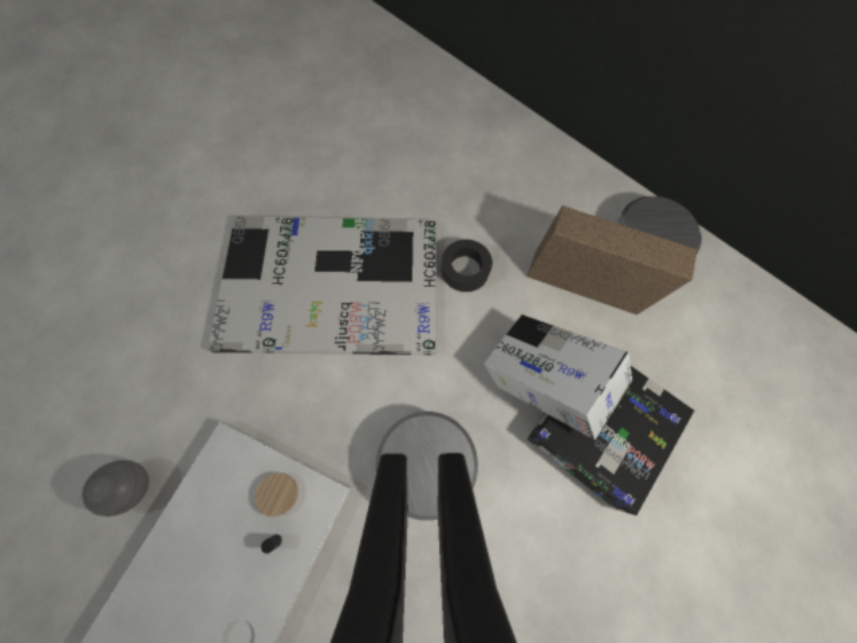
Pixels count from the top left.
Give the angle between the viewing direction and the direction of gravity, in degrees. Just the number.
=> 19
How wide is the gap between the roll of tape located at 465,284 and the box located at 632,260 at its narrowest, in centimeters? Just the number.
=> 4
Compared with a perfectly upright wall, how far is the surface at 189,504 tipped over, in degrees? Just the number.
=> 90
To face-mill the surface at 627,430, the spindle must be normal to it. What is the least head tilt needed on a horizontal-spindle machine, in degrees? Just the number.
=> 90
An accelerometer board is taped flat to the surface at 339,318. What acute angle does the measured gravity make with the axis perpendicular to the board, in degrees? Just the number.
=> 0
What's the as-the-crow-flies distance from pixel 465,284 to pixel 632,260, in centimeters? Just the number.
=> 15
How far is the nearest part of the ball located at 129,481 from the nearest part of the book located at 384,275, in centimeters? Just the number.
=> 11
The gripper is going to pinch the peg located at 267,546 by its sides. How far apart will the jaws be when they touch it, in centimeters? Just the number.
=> 1
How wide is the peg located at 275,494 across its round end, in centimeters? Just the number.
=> 3
